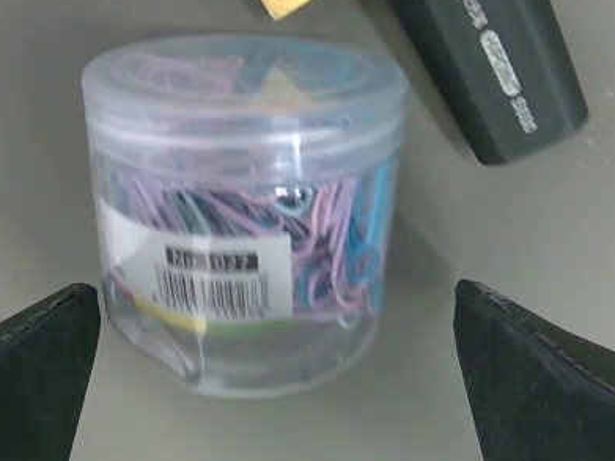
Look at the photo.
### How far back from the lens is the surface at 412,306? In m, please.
Close to 0.162 m.

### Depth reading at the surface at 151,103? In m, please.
That's 0.097 m.

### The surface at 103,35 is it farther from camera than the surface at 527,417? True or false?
true

